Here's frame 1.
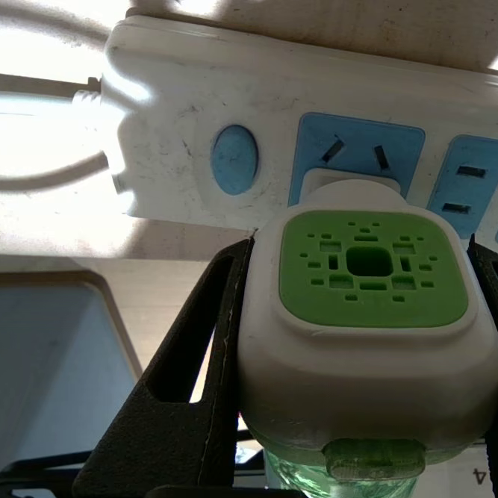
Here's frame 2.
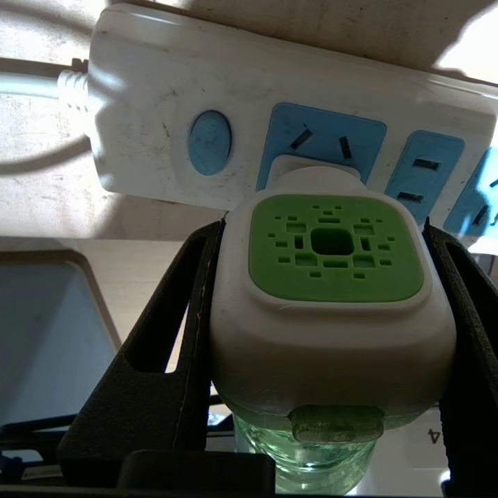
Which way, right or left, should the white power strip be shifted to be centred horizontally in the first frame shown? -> left
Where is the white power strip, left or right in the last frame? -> left
